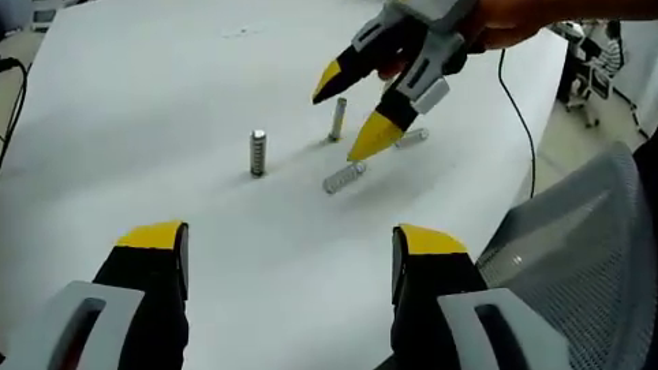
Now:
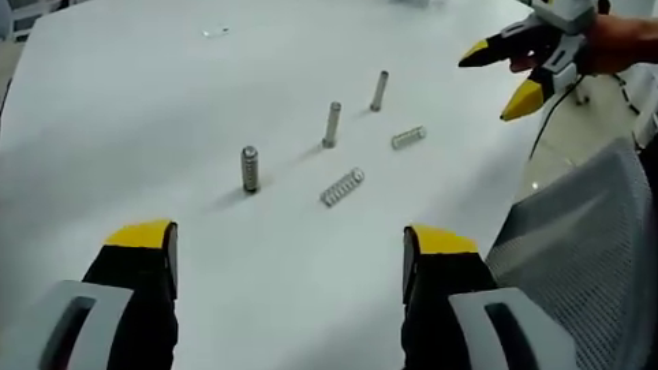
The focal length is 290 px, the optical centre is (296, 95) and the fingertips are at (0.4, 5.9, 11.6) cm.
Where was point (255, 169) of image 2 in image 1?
[263, 153]
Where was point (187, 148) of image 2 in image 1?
[199, 135]
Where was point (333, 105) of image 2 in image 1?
[340, 101]
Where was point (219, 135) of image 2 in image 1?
[229, 124]
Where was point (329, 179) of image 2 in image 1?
[332, 169]
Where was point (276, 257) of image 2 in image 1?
[277, 237]
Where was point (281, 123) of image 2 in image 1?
[290, 116]
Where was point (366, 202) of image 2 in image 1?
[367, 194]
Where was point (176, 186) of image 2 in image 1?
[186, 167]
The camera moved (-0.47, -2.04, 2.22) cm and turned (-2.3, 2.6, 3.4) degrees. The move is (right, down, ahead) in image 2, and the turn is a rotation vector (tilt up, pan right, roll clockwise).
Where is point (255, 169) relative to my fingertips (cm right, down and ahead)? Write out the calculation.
In image 1: (263, 153)
Lens distortion: too large to triangulate
Estimated depth ≈ 25.9 cm
Right of the camera ≈ -3.7 cm
Down from the camera ≈ 6.8 cm
Offset = (right, down, depth) - fingertips = (-3.7, 6.8, 25.9) - (0.4, 5.9, 11.6) = (-4.1, 0.9, 14.3) cm
Between the fingers? no
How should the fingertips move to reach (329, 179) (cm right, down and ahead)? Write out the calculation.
In image 1: (332, 169)
Lens distortion: small
With the camera's turn undone = (332, 169) rotated by (2.3, -2.6, -3.4) degrees = (322, 155)
Parallax in y = 155 - 179 = -24 px
Pixels from centre = 155 - 95 = 60 px
Depth = (focal length × move down - pixels from centre × move ahead) / parallax = (290 × (-2.04) - 60 × 2.22) / (-24) = (-591.6 - 133.2) / (-24) = -724.8 / (-24) = 30.2 cm
Right of the camera ≈ 3.6 cm
Down from the camera ≈ 9.0 cm
Offset = (right, down, depth) - fingertips = (3.6, 9.0, 30.2) - (0.4, 5.9, 11.6) = (3.2, 3.1, 18.6) cm
Between the fingers? no
